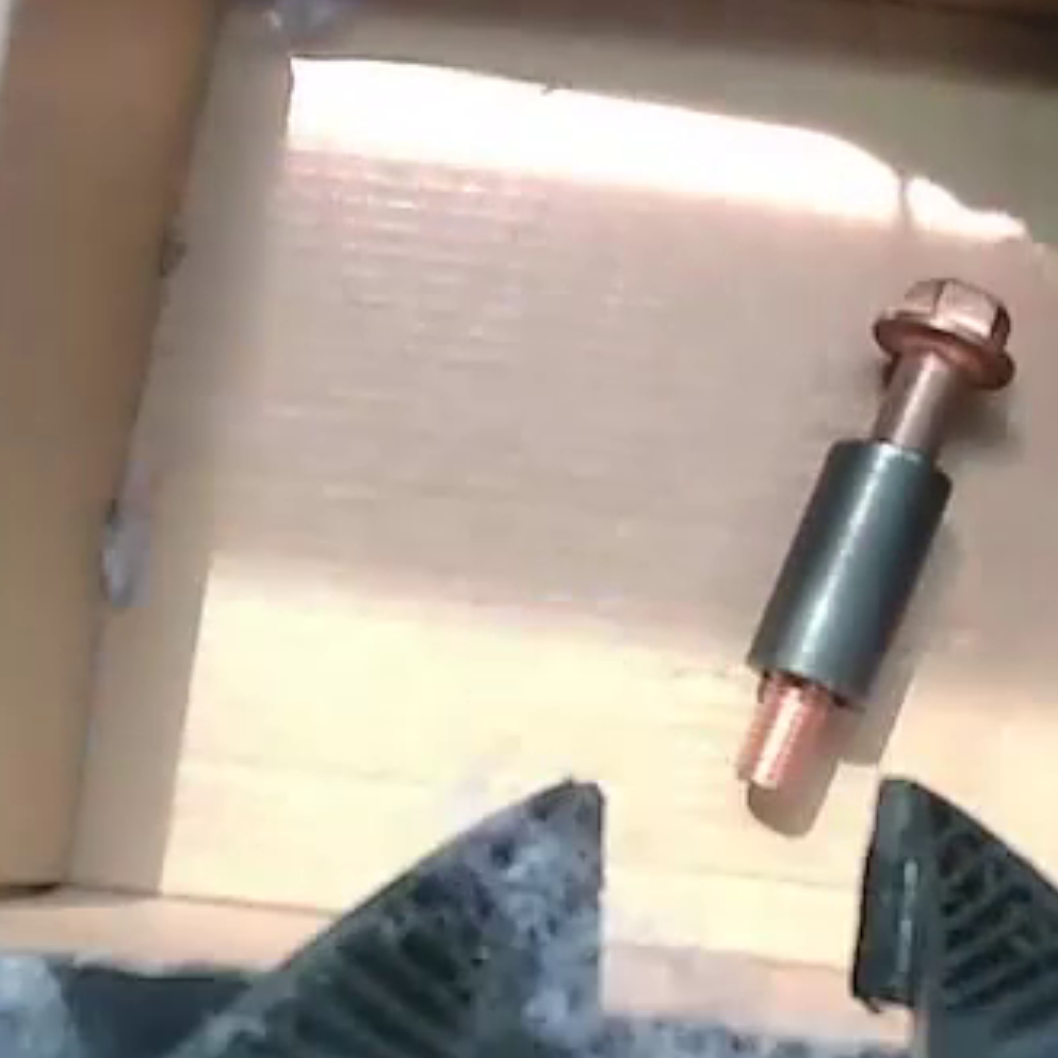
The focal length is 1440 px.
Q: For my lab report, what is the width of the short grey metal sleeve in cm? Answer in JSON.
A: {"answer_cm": 1.7}
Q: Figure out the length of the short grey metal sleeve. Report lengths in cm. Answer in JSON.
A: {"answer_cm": 3.3}
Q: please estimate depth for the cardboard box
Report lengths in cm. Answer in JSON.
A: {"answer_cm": 21.6}
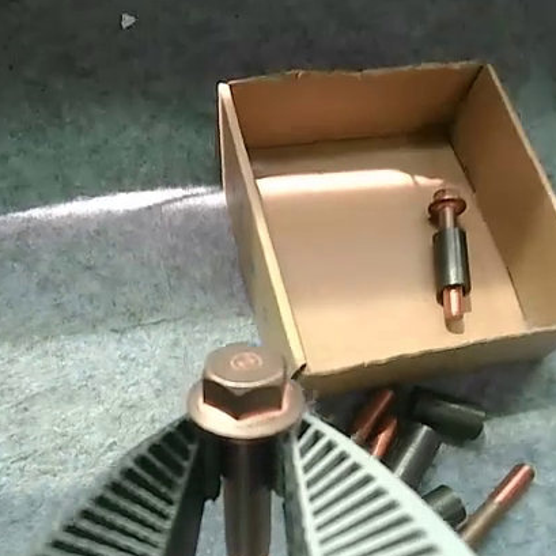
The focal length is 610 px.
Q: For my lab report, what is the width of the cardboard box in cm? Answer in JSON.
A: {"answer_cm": 15.7}
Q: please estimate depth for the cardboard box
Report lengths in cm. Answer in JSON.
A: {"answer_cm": 35.9}
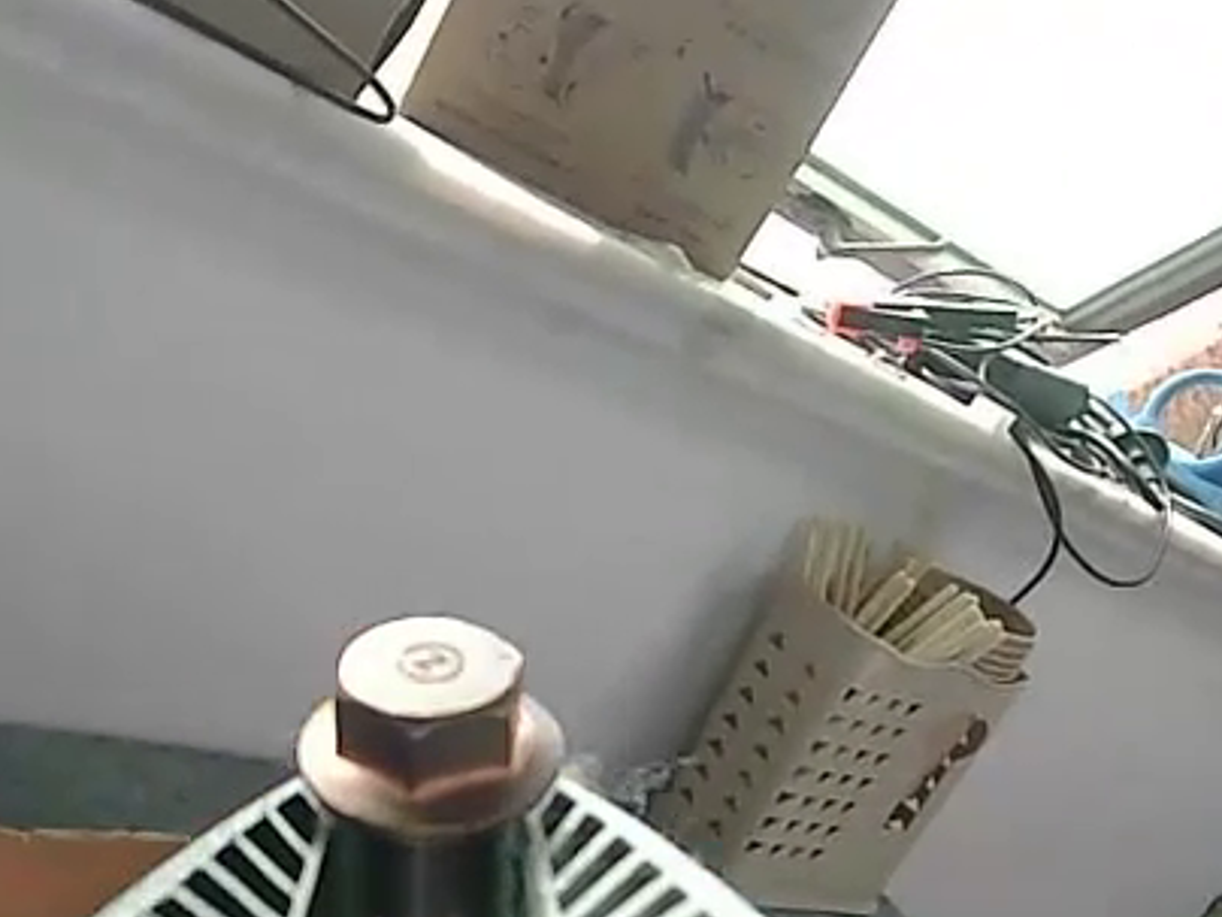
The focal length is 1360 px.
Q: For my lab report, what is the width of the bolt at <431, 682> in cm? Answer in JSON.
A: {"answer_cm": 1.6}
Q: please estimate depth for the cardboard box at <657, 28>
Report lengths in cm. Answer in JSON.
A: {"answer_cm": 53.8}
